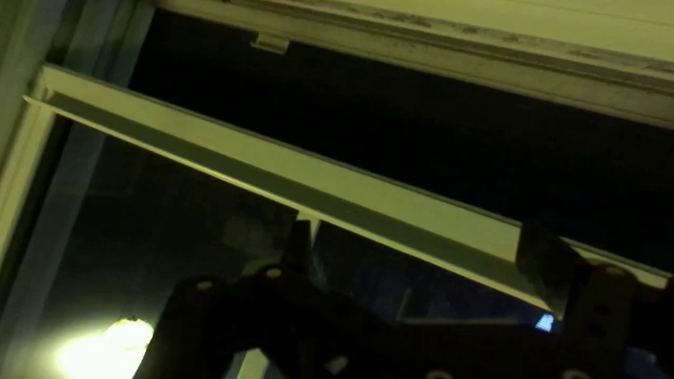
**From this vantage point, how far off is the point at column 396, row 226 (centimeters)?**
22.2

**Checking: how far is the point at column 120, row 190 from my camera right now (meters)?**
0.371

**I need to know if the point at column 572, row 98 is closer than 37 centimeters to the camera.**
Yes

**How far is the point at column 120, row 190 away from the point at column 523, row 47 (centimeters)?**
36.0

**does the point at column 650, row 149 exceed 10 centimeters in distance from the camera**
Yes

